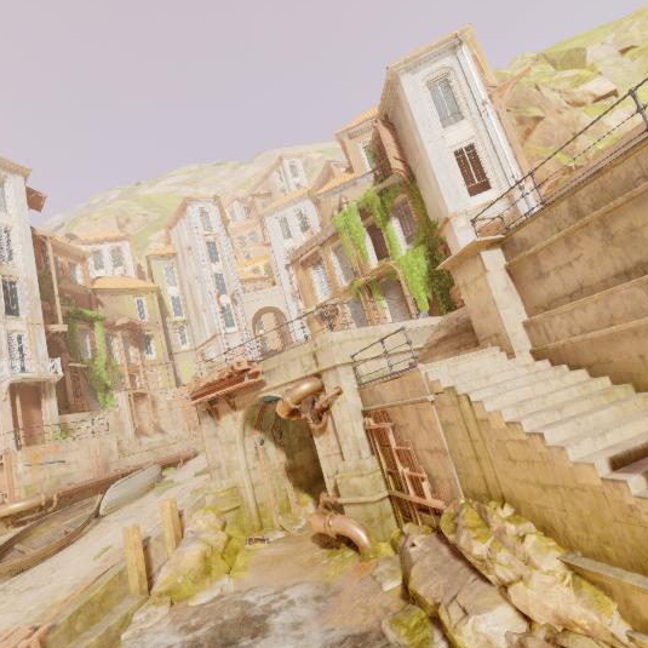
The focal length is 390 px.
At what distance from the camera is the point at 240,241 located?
68.3 meters

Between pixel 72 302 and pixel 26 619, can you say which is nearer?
pixel 26 619

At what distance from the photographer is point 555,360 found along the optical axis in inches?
346

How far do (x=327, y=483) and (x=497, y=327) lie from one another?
7.16 meters

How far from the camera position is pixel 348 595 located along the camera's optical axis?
30.4 ft

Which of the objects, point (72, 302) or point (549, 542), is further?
point (72, 302)

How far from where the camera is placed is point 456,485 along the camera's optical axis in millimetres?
8382

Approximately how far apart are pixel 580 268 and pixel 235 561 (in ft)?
43.0

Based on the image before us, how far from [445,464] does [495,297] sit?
4.06 meters

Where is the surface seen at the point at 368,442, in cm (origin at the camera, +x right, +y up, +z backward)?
(134, -363, -1184)

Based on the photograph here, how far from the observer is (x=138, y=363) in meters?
37.5

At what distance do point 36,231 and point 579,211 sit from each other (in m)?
33.2

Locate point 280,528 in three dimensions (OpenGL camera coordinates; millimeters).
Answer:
(-1766, -8157, -15161)

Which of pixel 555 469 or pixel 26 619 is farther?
pixel 26 619

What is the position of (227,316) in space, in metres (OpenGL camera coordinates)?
(-10.64, 0.77, -41.71)

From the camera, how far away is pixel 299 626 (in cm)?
893

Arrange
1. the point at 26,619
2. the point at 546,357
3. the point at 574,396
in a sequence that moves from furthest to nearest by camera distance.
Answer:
the point at 26,619
the point at 546,357
the point at 574,396

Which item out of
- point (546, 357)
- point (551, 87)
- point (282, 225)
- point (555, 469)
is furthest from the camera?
point (282, 225)

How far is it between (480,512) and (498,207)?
1466 cm

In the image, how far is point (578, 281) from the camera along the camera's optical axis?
8.22 m

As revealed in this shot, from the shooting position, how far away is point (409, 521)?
10.6 meters

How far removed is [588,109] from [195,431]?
34.0 m

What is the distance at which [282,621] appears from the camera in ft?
31.2
